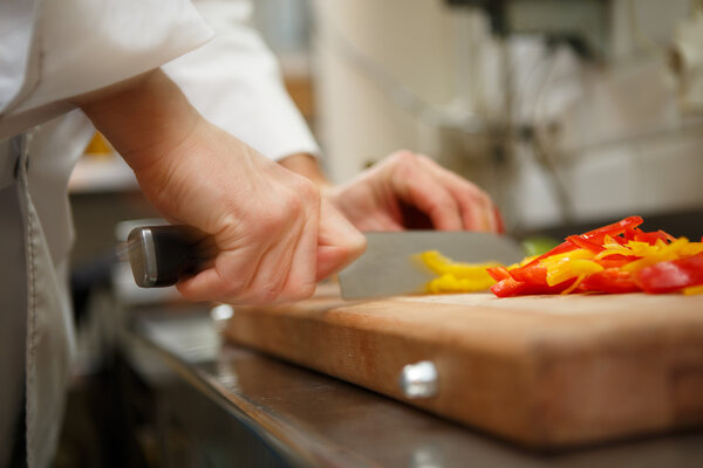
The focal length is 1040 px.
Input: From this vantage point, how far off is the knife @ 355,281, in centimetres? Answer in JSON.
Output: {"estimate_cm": 79.8}
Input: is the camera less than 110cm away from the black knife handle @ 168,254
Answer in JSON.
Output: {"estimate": true}
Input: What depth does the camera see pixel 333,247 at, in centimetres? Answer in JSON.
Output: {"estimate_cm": 69.1}
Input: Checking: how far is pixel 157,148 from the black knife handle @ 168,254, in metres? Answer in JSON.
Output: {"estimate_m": 0.070}
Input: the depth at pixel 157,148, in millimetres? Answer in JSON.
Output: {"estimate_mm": 623}
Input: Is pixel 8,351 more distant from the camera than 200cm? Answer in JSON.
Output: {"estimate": false}
